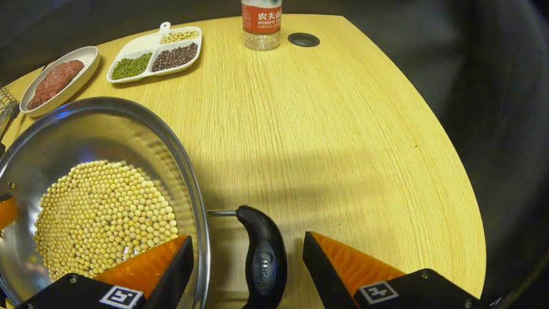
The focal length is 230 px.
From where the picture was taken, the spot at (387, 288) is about 2.8in away.
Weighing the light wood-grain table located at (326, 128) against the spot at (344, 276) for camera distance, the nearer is the spot at (344, 276).
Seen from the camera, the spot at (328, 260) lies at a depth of 4.3in.
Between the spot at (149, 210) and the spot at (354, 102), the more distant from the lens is the spot at (354, 102).
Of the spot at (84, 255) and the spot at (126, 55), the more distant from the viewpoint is the spot at (126, 55).
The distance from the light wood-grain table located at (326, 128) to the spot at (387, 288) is 7.7in.
